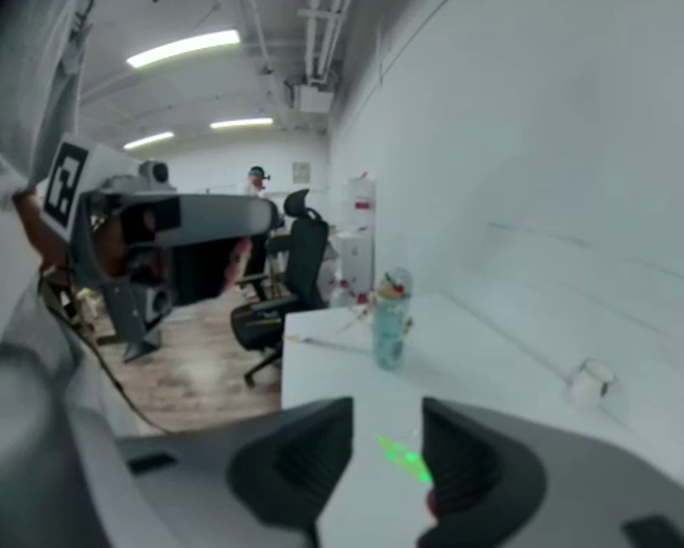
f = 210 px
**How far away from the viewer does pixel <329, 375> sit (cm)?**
43.2cm or so.

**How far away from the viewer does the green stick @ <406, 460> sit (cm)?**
23.6cm or so.

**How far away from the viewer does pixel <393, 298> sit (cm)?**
38.1cm or so.

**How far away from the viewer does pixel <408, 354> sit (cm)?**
47.4cm or so.

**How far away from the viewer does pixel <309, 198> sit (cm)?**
597.9cm or so.

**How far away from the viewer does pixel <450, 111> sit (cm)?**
68.3cm or so.

